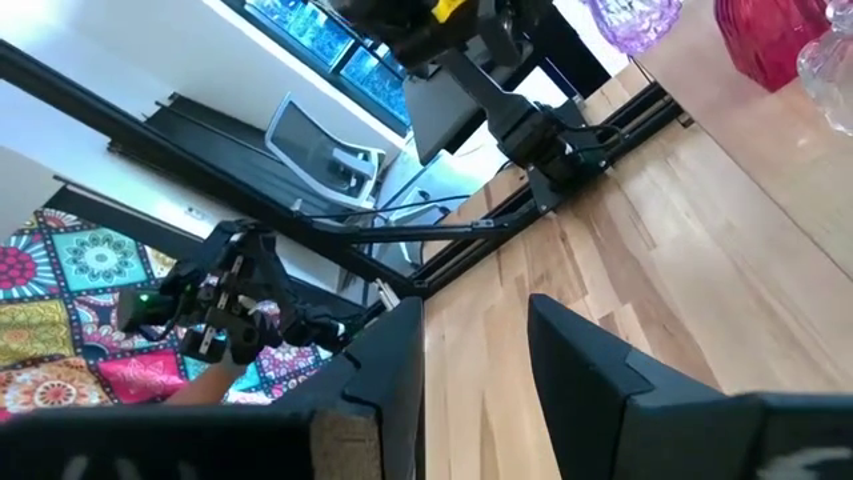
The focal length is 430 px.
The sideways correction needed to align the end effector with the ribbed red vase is 226 millimeters right.
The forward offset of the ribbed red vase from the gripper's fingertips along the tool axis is 244 millimeters.
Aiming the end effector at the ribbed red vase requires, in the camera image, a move up.
